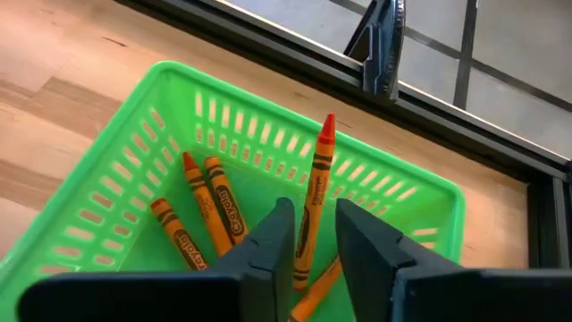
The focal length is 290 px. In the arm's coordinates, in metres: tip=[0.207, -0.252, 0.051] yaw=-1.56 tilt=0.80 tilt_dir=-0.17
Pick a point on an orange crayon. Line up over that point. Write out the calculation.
Orange crayon: pixel (315, 199)
Spot straight below the gripper: (316, 213)
Offset right in the image ~ -0.001 m
Offset up in the image ~ 0.005 m
Image right, in the arm's axes = (cos(yaw), sin(yaw)) = (cos(-1.56), sin(-1.56)) = (0.011, -1.000)
Image up, in the arm's axes = (-sin(yaw), cos(yaw)) = (1.000, 0.011)
Move = offset right * image right + offset up * image up = -0.001 * (0.011, -1.000) + 0.005 * (1.000, 0.011) = (0.005, 0.001) m
Goal = tip + move = (0.207, -0.252) + (0.005, 0.001) = (0.212, -0.251) m
Distance to move = sqrt(0.005**2 + 0.001**2) = 0.005 m
Lined up before the move (within 0.02 m)? 0.005 < 0.02, so yes
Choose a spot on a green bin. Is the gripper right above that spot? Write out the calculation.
Green bin: pixel (134, 147)
Spot straight below the gripper: (316, 213)
Offset right in the image ~ -0.076 m
Offset up in the image ~ 0.028 m
Image right, in the arm's axes = (cos(yaw), sin(yaw)) = (cos(-1.56), sin(-1.56)) = (0.011, -1.000)
Image up, in the arm's axes = (-sin(yaw), cos(yaw)) = (1.000, 0.011)
Move = offset right * image right + offset up * image up = -0.076 * (0.011, -1.000) + 0.028 * (1.000, 0.011) = (0.027, 0.076) m
Goal = tip + move = (0.207, -0.252) + (0.027, 0.076) = (0.234, -0.176) m
Distance to move = sqrt(0.027**2 + 0.076**2) = 0.081 m
Lined up (within 0.02 m)? 0.081 >= 0.02, so no
